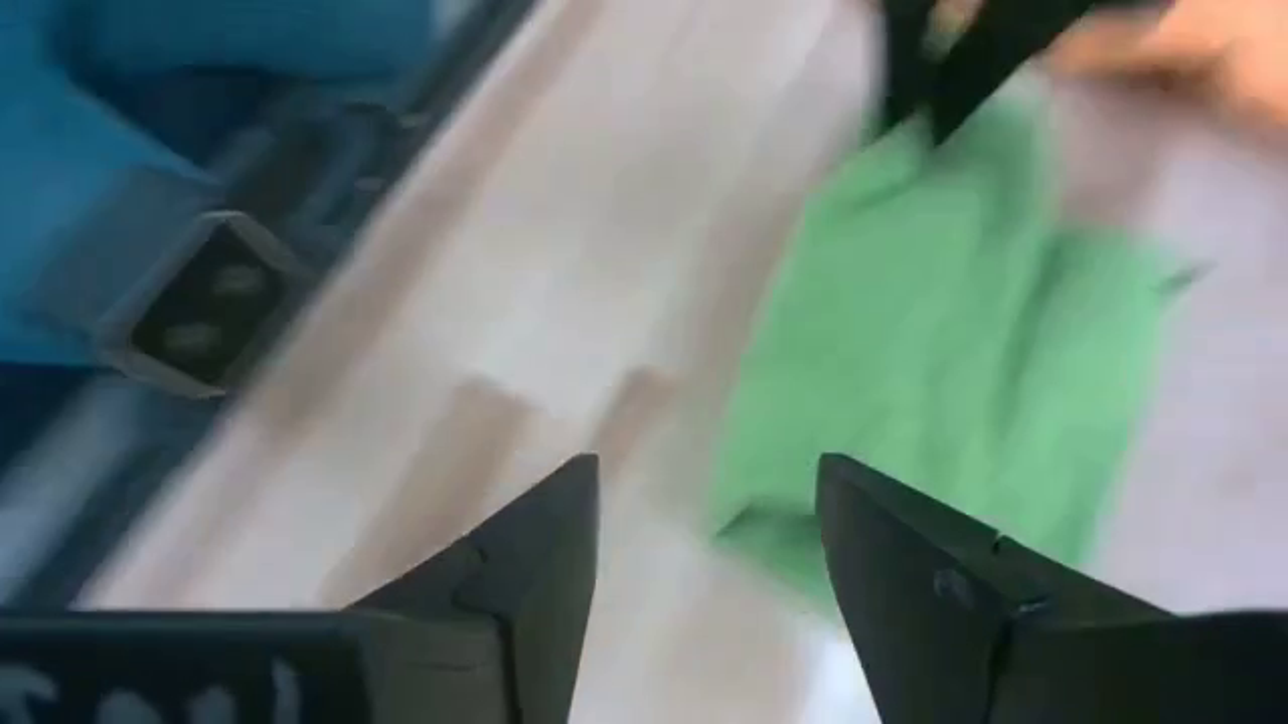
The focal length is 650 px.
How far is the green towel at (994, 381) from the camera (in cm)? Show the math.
Actual size: about 12.2 cm
Opposite edges: (769, 299), (1128, 431)
Size in pixels = sqrt((1128 - 769)^2 + (431 - 299)^2) = 382 px
Depth = focal length * actual size / size in pixels = 650 * 12.2 / 382 = 20.8 cm
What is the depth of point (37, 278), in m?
0.148
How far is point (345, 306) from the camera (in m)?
0.207
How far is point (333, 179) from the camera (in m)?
0.220
